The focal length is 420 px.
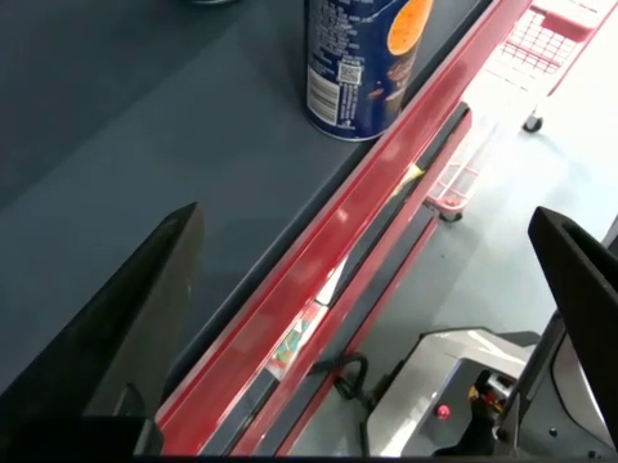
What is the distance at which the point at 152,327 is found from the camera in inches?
3.61

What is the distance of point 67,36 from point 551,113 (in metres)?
1.690

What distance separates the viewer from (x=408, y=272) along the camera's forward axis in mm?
1260

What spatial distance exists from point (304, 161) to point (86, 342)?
0.201 meters

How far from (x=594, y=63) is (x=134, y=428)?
85.41 inches

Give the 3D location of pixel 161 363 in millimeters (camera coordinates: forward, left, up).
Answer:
(96, 33, -30)

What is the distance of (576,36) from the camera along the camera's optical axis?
2.183 feet

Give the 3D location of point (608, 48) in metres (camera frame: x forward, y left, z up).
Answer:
(1.746, -1.297, 0.797)

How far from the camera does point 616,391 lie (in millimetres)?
85

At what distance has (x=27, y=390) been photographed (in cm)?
7.1

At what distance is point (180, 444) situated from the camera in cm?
20.3

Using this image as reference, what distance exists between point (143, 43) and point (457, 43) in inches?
9.27

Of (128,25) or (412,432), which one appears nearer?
(128,25)

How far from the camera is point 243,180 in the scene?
260 mm

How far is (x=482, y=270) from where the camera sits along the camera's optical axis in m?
1.272

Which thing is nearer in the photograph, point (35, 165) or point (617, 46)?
point (35, 165)

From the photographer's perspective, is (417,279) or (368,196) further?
(417,279)
